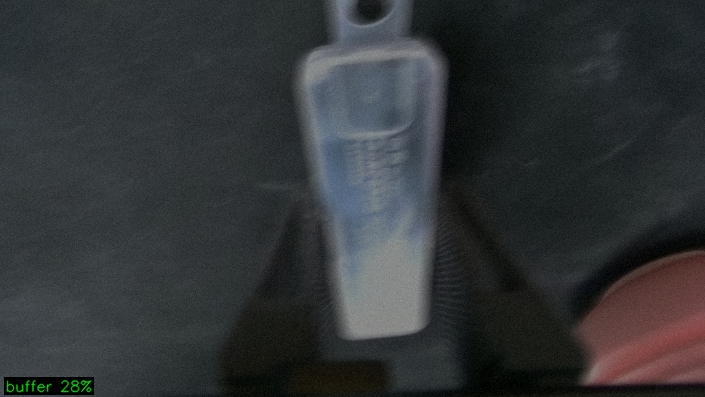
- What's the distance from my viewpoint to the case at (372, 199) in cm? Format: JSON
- {"value_cm": 10.7}
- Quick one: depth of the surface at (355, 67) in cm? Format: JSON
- {"value_cm": 8.3}
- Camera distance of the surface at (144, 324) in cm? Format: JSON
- {"value_cm": 16.3}
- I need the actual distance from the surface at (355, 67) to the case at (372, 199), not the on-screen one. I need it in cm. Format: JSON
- {"value_cm": 3.9}
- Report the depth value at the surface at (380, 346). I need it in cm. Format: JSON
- {"value_cm": 18.4}
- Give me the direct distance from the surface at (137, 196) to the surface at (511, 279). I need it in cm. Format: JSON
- {"value_cm": 11.6}
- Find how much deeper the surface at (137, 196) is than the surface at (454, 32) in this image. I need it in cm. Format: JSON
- {"value_cm": 3.1}
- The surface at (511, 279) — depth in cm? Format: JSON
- {"value_cm": 8.3}
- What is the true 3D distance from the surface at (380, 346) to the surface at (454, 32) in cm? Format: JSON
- {"value_cm": 15.3}
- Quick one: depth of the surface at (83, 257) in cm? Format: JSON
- {"value_cm": 13.6}
